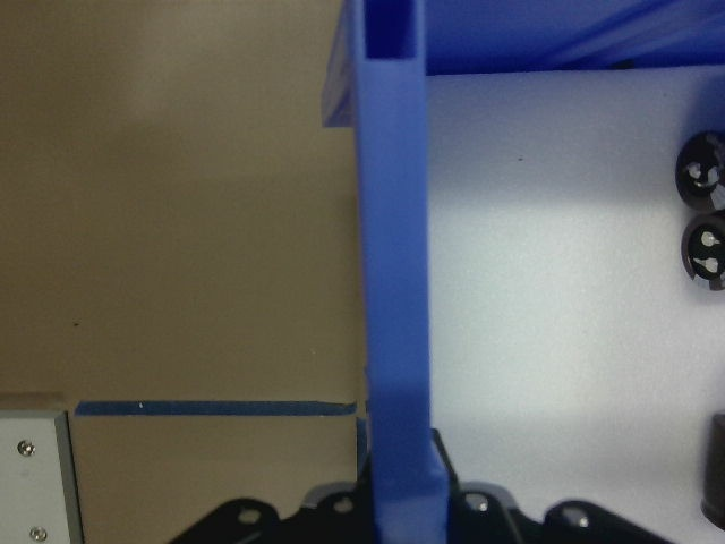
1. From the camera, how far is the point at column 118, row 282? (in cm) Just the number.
32.3
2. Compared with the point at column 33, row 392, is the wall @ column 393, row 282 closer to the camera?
yes
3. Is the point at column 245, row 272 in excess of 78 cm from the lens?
no
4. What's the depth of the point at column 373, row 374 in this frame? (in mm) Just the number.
108
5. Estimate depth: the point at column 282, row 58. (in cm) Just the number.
30.0
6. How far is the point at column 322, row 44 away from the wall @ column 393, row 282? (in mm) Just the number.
238
